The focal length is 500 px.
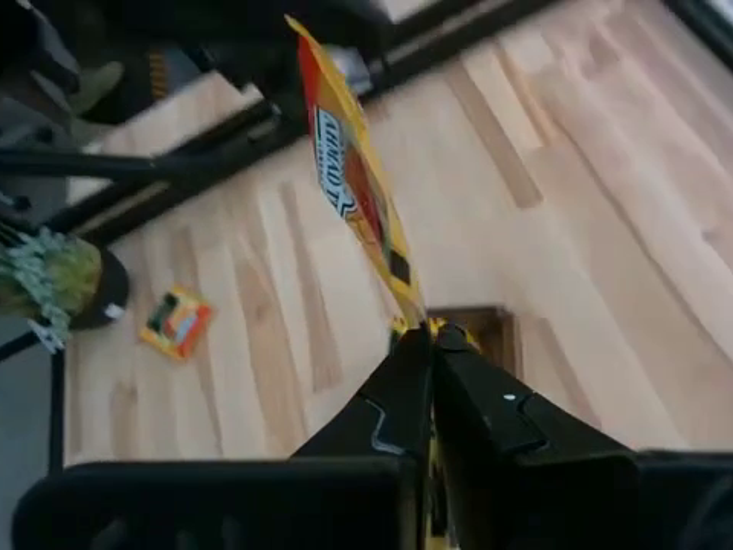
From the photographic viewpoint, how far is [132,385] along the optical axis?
0.525m

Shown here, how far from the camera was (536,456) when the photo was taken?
57 millimetres

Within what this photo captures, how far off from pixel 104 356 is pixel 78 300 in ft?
0.254

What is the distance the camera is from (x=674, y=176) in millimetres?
388

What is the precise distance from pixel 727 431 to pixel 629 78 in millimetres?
307

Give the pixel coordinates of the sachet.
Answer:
(350, 182)

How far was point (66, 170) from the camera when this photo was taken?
1.689ft

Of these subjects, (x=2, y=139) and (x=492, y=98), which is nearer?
(x=492, y=98)

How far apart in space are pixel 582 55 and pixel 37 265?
0.571m

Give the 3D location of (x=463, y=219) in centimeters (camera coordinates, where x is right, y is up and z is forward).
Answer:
(8.9, 5.1, 44.9)

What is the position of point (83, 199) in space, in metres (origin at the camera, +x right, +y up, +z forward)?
(-0.358, 0.096, 0.643)

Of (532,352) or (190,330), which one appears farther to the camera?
(190,330)

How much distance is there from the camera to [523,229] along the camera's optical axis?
1.387 ft

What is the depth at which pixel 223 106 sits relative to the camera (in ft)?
2.099

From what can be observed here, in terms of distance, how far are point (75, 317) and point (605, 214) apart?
516 mm

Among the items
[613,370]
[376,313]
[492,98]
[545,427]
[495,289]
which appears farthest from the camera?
[492,98]

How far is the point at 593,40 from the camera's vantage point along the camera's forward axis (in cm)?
46.6

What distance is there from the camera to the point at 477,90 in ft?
1.630
